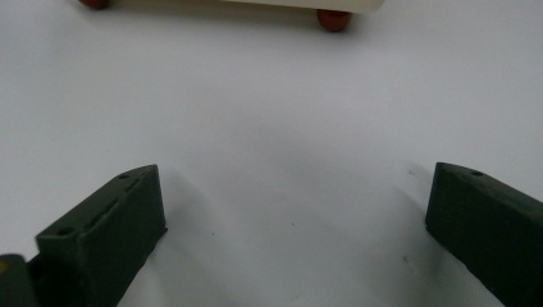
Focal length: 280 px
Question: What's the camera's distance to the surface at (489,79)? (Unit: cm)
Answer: 15.7

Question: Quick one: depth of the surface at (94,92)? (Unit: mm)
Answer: 156

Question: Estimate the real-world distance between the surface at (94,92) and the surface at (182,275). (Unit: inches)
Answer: 4.5

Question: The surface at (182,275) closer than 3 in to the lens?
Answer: nope

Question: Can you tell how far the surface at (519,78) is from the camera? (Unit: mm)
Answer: 158

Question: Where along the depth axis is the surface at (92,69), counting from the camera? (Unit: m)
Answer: 0.163

